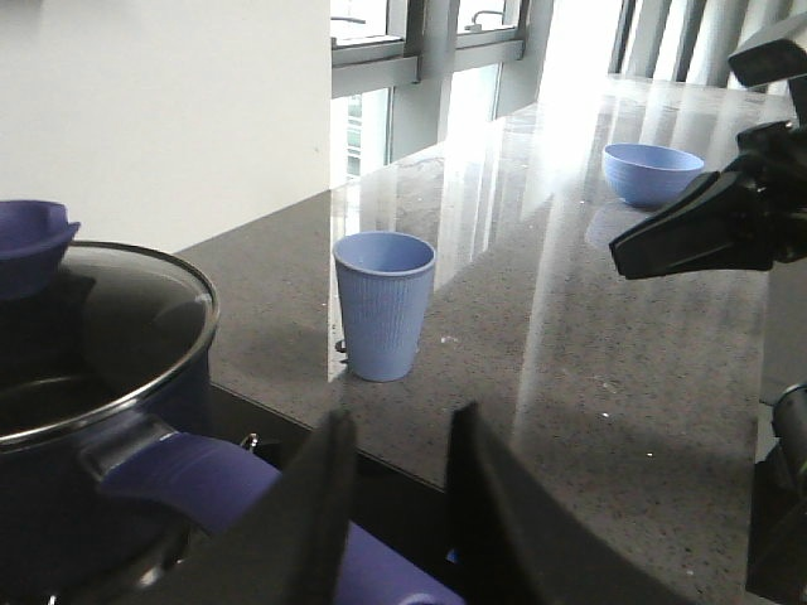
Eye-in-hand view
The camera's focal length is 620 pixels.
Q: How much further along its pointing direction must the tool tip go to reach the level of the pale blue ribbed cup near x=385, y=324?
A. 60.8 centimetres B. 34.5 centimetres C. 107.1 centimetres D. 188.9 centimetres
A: B.
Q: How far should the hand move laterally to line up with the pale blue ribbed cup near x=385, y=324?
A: left: 1.0 centimetres
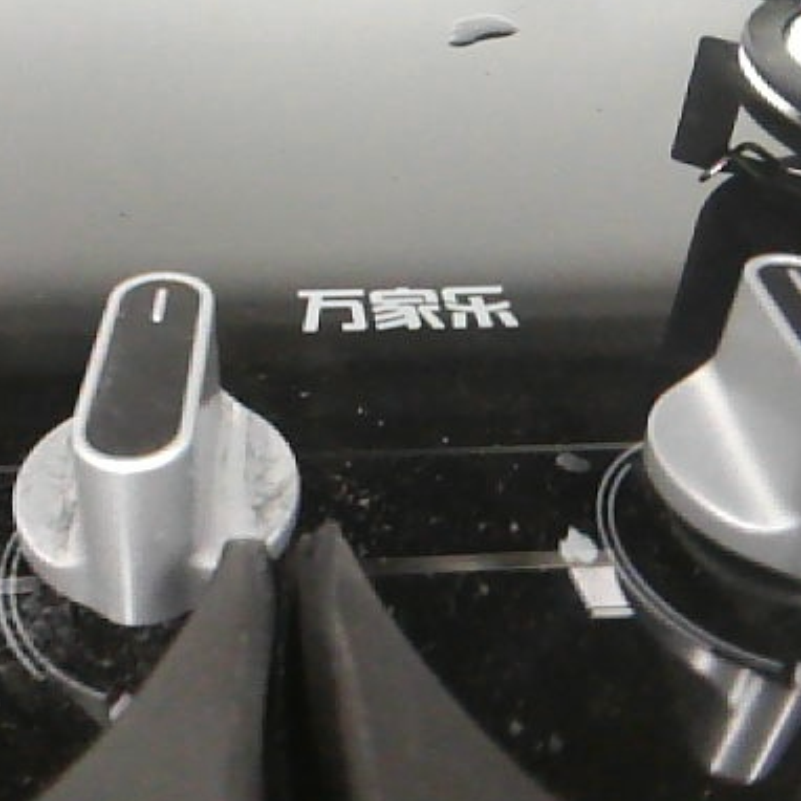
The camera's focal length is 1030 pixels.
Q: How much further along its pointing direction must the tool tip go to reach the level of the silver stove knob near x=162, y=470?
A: 1.7 centimetres
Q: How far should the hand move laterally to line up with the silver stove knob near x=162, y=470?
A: left: 1.5 centimetres
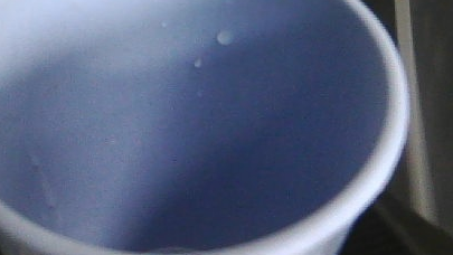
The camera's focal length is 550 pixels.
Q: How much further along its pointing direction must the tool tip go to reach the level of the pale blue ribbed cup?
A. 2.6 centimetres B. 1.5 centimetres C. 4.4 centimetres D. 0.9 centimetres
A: A.
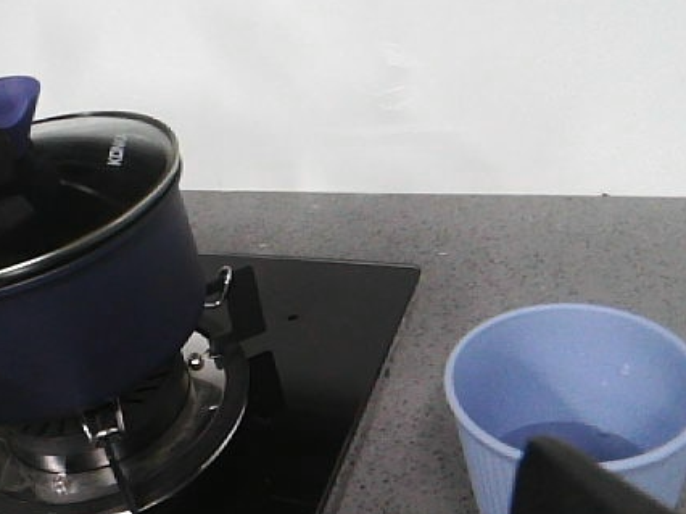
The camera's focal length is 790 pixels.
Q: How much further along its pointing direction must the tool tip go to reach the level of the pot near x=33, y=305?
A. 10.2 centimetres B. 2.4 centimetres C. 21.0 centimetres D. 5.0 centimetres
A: C.
